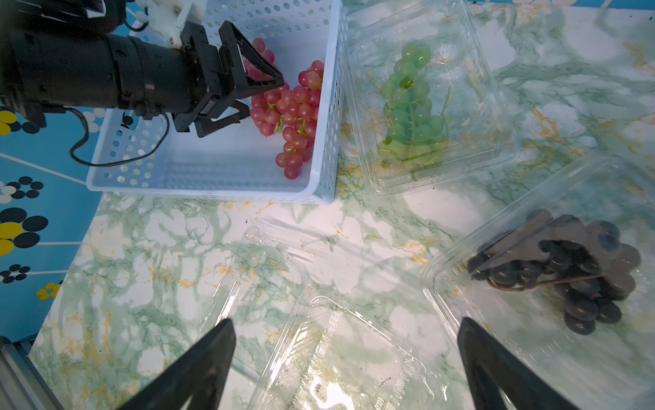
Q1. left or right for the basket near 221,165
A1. Left

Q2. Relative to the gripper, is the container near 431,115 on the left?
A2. No

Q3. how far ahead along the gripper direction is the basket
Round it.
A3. 0.27 m

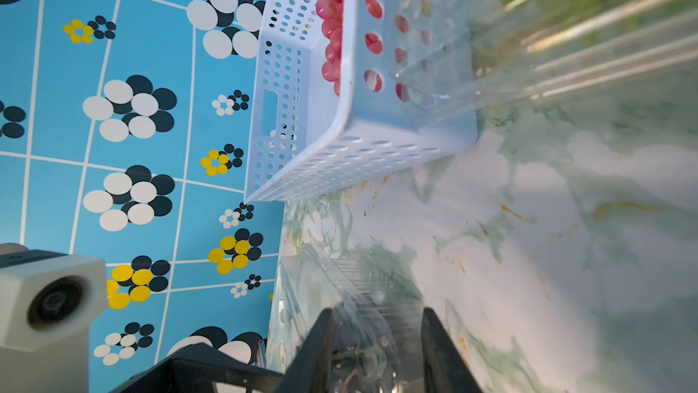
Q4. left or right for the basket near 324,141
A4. Left

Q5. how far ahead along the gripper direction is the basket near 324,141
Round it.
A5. 0.04 m

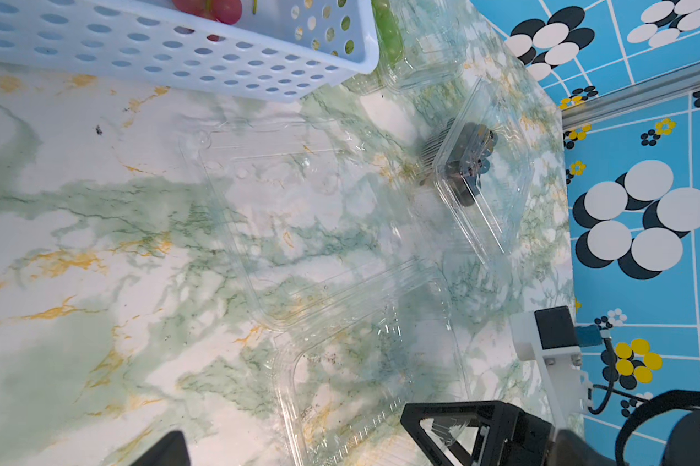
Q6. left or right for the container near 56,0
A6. Left

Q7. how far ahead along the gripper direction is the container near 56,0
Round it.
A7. 0.09 m

